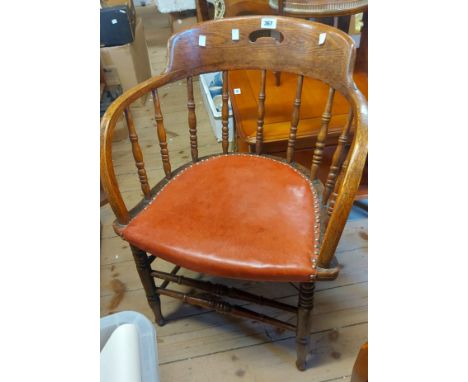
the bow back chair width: 60.5 cm
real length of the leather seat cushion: 42.8 cm
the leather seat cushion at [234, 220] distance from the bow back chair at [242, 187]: 11.7 cm
